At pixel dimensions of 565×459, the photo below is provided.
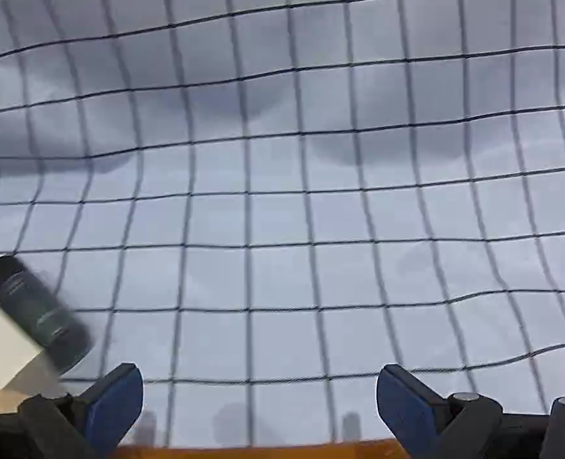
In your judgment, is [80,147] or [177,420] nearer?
[177,420]

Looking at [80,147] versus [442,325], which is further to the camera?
[80,147]

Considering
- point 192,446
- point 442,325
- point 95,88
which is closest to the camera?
point 192,446

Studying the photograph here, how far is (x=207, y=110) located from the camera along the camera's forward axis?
0.915 feet

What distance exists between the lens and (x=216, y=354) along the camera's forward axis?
196 mm

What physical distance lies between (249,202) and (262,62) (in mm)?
81

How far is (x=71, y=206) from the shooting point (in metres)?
0.251

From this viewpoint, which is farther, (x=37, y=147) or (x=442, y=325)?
(x=37, y=147)

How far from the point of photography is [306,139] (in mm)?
276

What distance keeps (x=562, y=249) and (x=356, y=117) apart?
0.137 meters

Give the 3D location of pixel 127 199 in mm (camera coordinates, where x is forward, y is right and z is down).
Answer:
(255, -84, -17)

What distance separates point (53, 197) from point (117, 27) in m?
0.103

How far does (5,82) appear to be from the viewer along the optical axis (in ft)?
0.812

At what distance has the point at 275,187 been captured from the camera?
0.262m

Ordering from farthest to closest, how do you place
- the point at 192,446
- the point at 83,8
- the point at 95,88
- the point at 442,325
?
the point at 95,88 → the point at 83,8 → the point at 442,325 → the point at 192,446

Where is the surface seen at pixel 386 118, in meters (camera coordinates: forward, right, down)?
(0.263, 0.058, -0.063)

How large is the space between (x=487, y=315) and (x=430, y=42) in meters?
0.145

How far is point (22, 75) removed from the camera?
0.251m

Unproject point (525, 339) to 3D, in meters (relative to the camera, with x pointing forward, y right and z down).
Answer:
(0.194, 0.109, 0.048)

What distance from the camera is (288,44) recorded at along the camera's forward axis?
0.257 metres

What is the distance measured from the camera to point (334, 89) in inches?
10.33

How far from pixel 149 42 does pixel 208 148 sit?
2.81 inches

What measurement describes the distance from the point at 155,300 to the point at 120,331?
22mm
